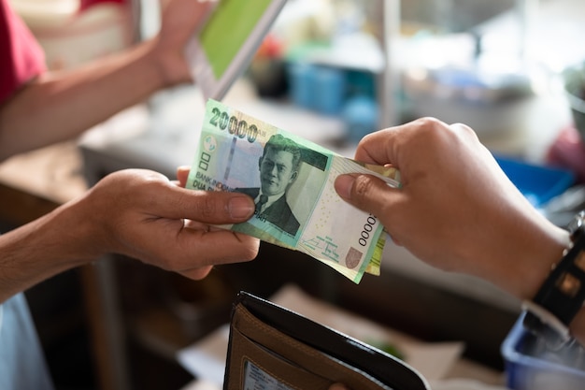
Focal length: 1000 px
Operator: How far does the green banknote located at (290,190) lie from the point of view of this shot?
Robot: ~609 mm.
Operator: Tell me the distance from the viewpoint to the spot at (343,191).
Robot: ~587 mm.
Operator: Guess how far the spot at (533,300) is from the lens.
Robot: ~550 mm.
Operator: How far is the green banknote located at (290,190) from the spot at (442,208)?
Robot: ~105 mm.
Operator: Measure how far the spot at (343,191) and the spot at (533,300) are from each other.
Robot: ~124 mm.
